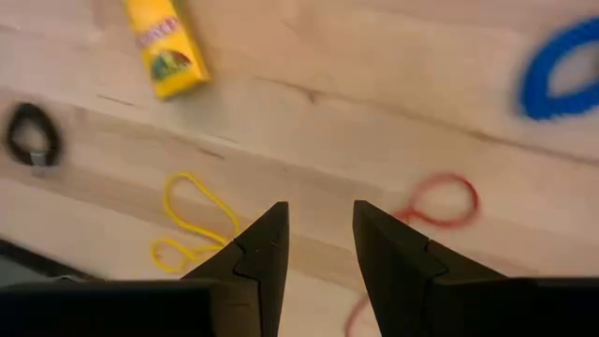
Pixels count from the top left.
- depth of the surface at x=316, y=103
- Somewhere near 17.6 centimetres.
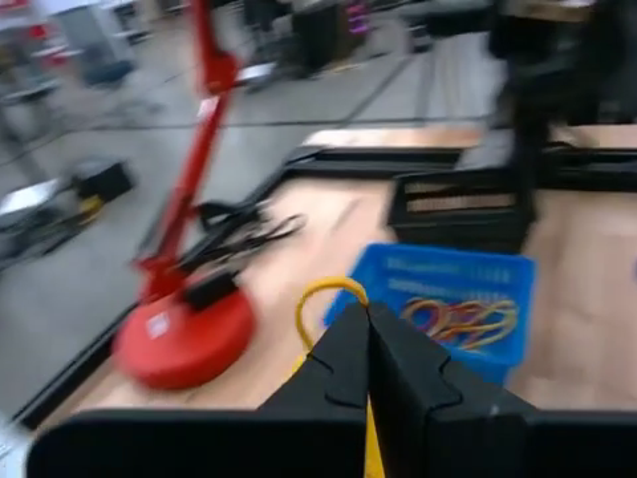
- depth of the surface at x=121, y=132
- Somewhere near 449.3 centimetres.
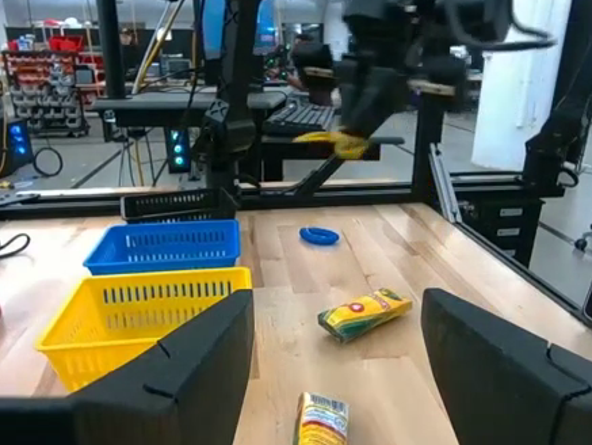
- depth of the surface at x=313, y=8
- Somewhere near 377.0 centimetres.
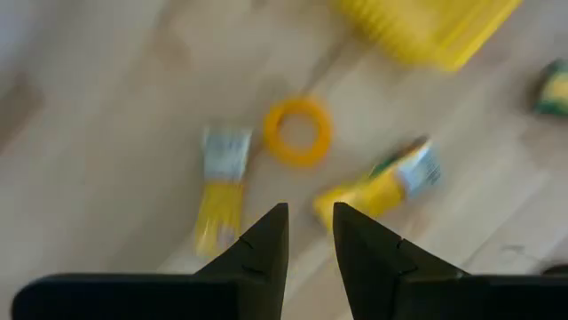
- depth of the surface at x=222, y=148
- Somewhere near 19.4 centimetres.
